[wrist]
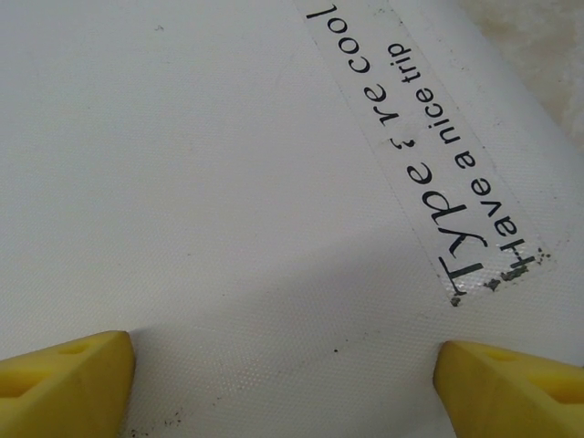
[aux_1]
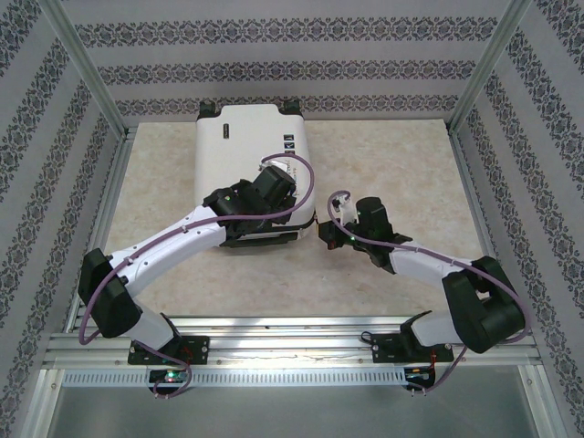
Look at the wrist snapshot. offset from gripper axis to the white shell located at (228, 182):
left 20 millimetres, up 31 millimetres
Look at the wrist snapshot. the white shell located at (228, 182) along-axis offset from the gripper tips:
45 millimetres
